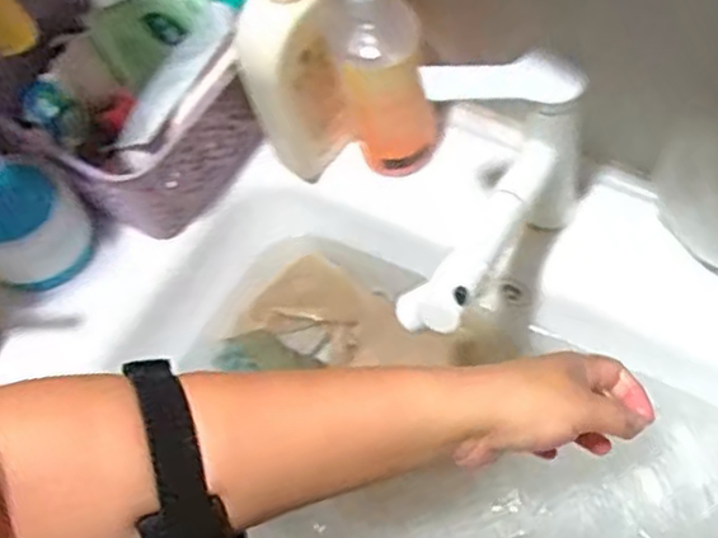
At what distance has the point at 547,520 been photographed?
24.68 inches

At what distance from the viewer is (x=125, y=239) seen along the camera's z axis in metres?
0.70

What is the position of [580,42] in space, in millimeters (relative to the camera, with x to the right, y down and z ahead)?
(185, -186, 672)

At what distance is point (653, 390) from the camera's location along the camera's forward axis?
2.089ft

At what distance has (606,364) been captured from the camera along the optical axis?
455 millimetres

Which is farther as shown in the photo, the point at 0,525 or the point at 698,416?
the point at 698,416

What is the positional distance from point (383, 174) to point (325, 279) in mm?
112

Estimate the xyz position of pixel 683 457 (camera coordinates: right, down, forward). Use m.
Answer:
(0.266, 0.155, 0.619)

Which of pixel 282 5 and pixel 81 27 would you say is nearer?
pixel 282 5

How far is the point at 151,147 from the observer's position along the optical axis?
0.65m

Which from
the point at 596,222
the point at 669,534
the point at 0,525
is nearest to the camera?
the point at 0,525

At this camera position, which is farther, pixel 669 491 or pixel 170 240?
pixel 170 240

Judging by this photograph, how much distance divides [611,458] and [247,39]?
43.0cm

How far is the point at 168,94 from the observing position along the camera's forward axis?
0.66 metres

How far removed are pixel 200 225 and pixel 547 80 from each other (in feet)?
1.11

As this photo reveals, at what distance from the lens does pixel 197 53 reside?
67.4cm

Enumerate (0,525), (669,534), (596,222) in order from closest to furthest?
1. (0,525)
2. (669,534)
3. (596,222)

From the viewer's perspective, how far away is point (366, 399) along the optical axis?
375 millimetres

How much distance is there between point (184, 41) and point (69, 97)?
98 millimetres

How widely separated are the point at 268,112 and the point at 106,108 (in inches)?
4.91

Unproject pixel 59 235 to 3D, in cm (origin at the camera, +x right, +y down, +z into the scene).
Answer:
(-22.6, -2.1, 68.1)

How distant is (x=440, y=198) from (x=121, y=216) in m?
0.26

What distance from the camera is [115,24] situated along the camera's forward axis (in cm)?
70.7
